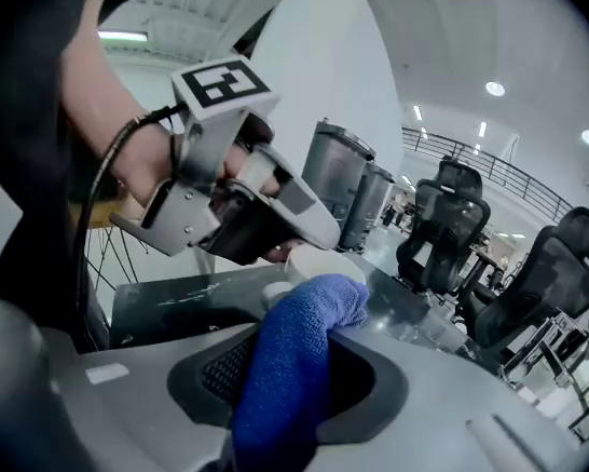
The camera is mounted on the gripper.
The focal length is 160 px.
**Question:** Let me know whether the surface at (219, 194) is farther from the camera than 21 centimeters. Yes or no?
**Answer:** no

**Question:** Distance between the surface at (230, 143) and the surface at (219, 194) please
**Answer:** about 4.7 centimeters

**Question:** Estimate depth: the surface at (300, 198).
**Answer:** about 11.5 centimeters

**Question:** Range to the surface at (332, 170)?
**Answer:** about 94.0 centimeters

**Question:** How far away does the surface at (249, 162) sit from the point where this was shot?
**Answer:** about 10.2 centimeters

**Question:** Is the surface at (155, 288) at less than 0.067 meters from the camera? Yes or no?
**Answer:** no

